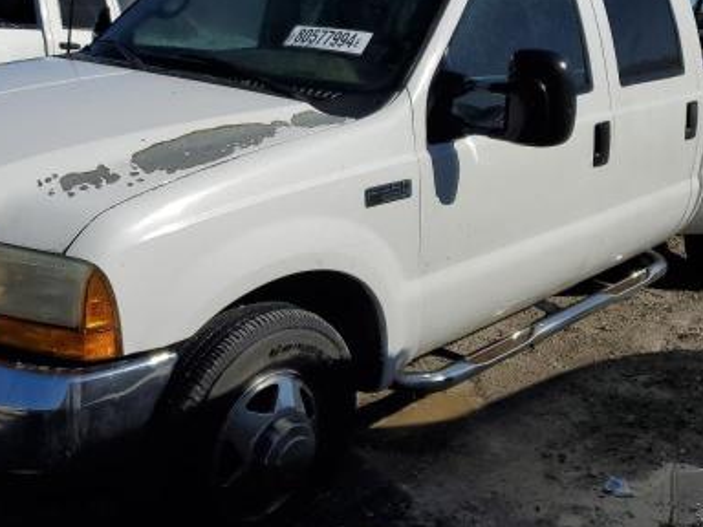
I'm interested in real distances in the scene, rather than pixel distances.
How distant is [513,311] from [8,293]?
2.16m

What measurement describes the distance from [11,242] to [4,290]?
119 millimetres

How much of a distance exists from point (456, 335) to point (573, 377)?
3.79 feet

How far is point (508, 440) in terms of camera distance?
379cm

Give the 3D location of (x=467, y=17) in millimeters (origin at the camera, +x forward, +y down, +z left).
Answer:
(3232, -854, -402)

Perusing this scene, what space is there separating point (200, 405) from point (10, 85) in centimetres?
150

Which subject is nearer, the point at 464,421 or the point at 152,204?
the point at 152,204

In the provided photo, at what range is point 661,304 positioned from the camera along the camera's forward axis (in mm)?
5460

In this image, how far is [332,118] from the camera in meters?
2.88

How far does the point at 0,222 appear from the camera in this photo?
2247 mm

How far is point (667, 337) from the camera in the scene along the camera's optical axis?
497cm

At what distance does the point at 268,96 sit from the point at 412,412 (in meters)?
1.58

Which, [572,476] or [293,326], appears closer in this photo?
[293,326]

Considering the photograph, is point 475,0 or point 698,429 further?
point 698,429

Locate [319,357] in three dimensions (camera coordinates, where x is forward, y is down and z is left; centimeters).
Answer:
(281, 28, 10)

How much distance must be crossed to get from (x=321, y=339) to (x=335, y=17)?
1.22 m

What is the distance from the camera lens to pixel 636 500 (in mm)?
3418

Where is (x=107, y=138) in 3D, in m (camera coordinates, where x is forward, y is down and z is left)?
(2.60, -0.36, 0.70)

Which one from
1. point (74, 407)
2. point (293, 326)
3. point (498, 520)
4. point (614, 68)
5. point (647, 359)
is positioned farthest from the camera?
point (647, 359)

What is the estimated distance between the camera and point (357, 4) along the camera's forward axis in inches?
131

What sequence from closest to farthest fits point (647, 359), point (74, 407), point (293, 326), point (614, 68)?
point (74, 407) → point (293, 326) → point (614, 68) → point (647, 359)

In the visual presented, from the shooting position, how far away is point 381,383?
3.13m

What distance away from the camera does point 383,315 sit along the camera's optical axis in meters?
3.01
